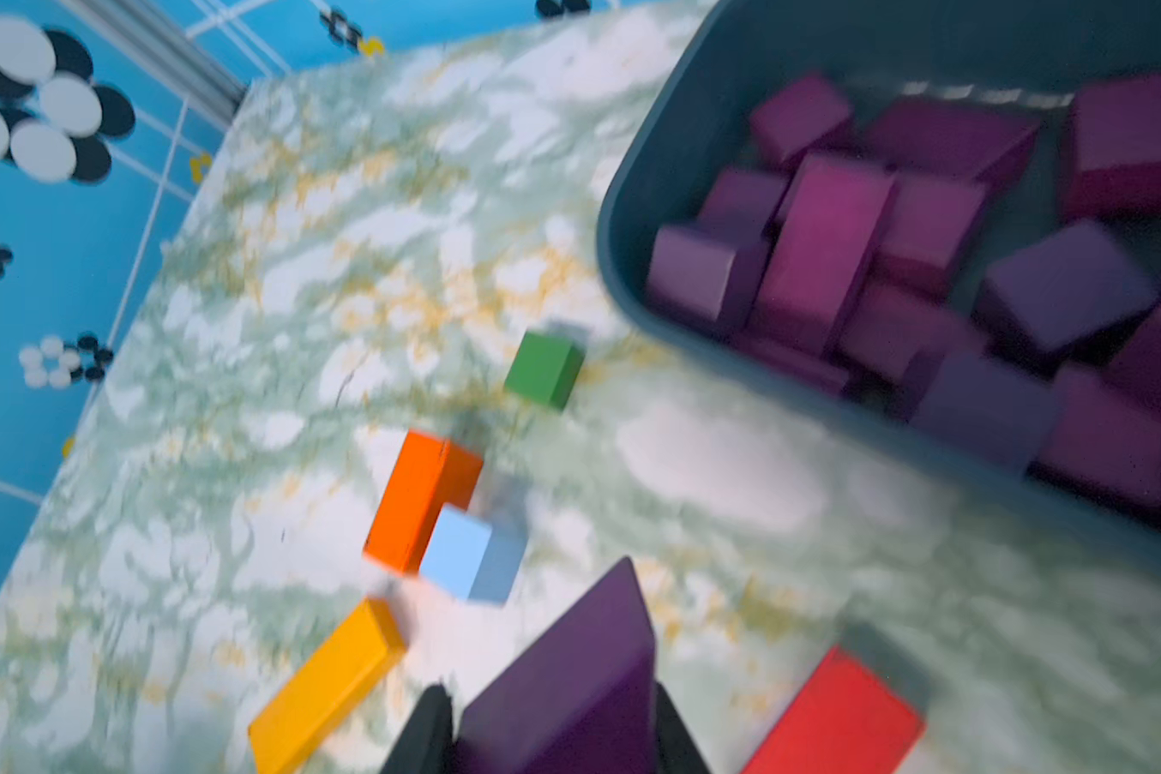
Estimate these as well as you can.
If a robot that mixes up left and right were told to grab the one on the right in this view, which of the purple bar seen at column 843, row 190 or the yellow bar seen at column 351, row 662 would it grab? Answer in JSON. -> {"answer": "the yellow bar"}
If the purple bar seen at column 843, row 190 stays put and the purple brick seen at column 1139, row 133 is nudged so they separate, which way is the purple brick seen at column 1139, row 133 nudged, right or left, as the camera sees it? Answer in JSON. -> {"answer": "right"}
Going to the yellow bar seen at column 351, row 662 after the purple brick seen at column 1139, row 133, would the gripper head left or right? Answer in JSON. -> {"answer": "left"}
